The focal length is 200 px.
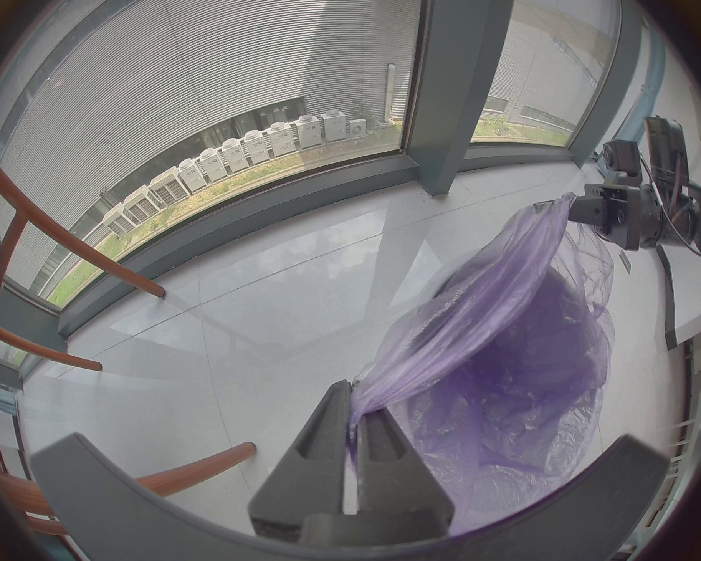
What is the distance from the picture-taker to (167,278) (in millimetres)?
403

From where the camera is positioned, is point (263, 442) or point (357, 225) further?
point (357, 225)

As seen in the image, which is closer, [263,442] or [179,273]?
[263,442]

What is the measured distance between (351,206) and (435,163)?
0.781 ft

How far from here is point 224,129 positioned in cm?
30.2

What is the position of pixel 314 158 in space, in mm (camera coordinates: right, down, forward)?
(-87, -307, 452)

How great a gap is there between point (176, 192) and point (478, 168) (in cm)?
90.6

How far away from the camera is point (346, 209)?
1.578 feet

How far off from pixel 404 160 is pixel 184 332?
0.696 metres

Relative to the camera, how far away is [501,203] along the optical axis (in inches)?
20.13

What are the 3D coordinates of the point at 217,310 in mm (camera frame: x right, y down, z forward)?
(-281, 62, 373)

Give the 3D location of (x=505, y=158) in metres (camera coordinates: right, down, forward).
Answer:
(0.601, -0.471, 0.586)

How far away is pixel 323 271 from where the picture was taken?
0.410m

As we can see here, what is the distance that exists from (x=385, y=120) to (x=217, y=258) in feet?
1.779

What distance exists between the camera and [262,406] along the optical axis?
30.0 cm

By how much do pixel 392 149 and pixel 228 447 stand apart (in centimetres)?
80.5

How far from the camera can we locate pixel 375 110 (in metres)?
0.394

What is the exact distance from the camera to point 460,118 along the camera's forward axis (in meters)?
0.304

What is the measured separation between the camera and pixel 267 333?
14.01 inches

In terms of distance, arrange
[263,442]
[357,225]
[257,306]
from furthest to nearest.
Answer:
1. [357,225]
2. [257,306]
3. [263,442]

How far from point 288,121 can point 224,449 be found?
667 mm

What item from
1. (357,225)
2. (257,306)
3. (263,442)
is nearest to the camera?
(263,442)
